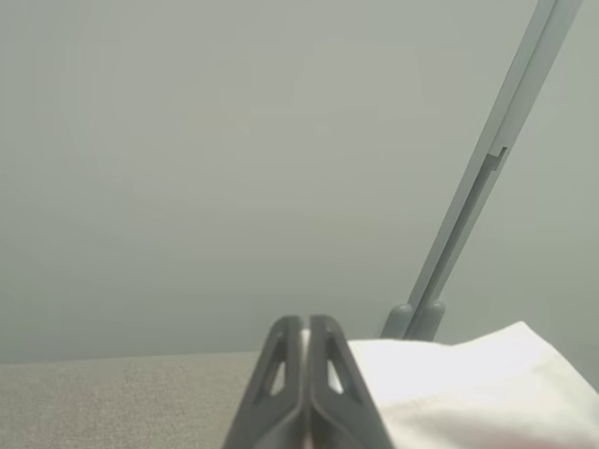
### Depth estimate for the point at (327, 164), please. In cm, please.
about 56.4 centimeters

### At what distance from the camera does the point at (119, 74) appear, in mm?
about 440 millimeters

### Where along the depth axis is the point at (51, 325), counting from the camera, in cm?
about 50.3 centimeters

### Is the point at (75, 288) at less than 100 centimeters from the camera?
yep

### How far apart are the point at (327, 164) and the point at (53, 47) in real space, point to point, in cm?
about 28.4 centimeters

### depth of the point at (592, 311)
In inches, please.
about 36.7 inches

